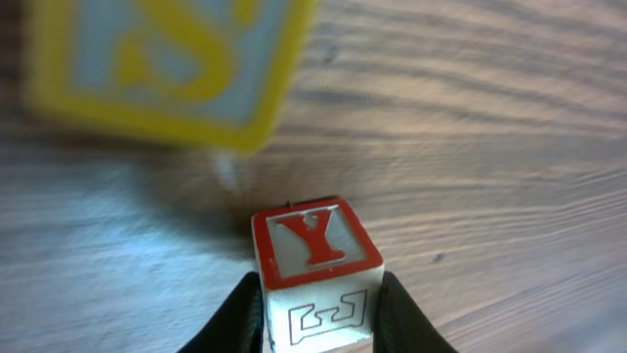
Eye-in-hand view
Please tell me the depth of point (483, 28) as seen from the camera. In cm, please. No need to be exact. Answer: 9 cm.
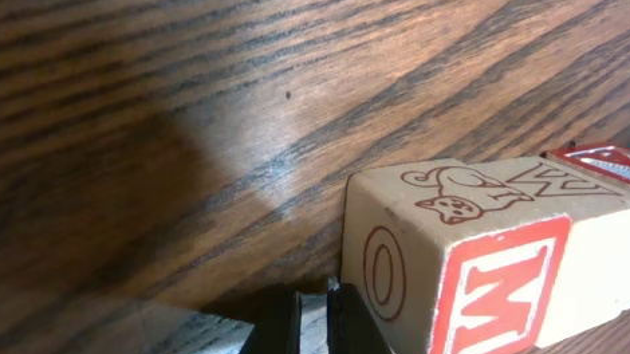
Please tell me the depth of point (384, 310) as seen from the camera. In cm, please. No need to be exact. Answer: 9 cm.
